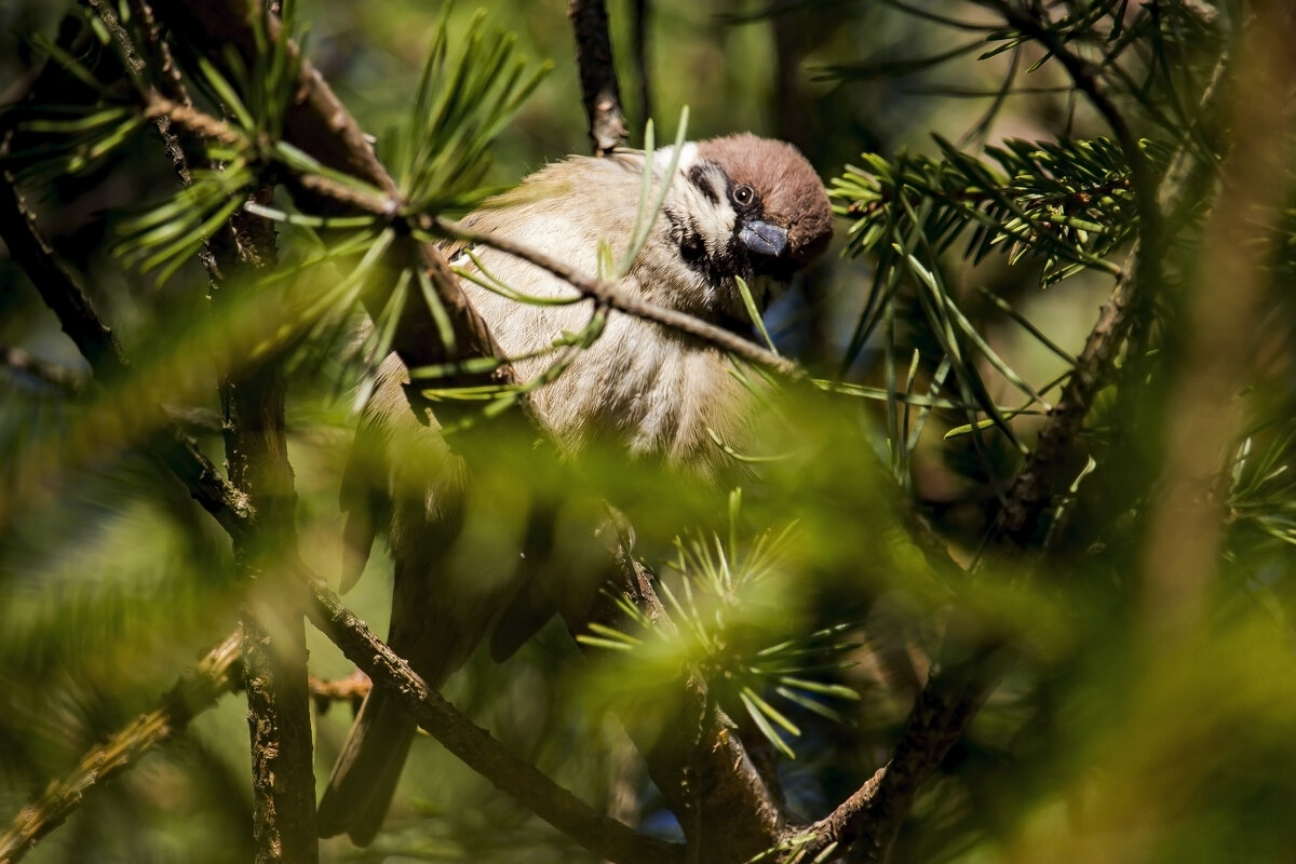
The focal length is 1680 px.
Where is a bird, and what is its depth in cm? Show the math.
Position in the image: (582, 403)
Opposite edges: (318, 823), (747, 134)
Size in the image = sqrt((747 - 318)^2 + (823 - 134)^2) = 812 px
Real size: about 12.5 cm
Distance = focal length * real size / size in the image = 1680 * 12.5 / 812 = 25.9 cm
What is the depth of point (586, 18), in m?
0.273
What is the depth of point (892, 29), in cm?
33.8
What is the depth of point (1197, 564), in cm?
15.0
